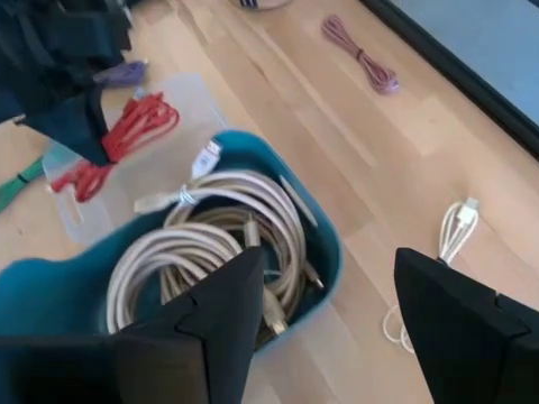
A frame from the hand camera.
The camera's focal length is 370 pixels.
Input: How far is the bin at (x=24, y=285) from my fingertips in centimeters? Round it. Tell me briefly.
Output: 33 centimeters from the fingertips.
